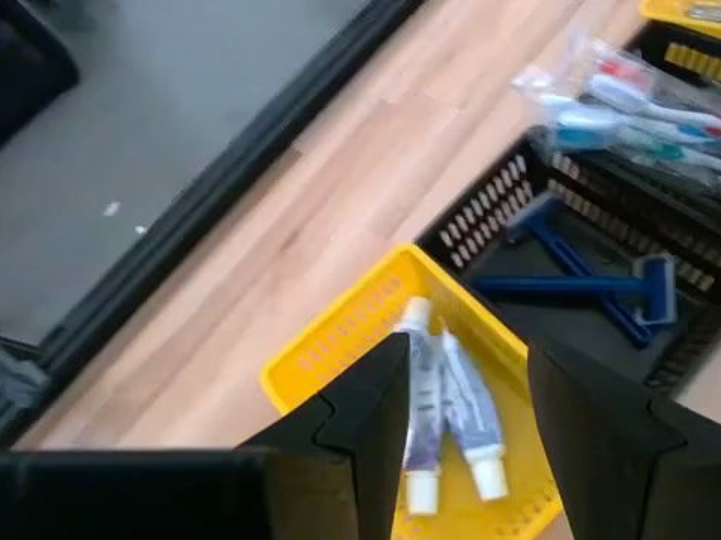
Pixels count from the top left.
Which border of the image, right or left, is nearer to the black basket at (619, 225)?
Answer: right
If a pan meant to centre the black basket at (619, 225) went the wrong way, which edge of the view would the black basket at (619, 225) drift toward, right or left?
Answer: right
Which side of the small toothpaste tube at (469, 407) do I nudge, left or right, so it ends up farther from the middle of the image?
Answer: left
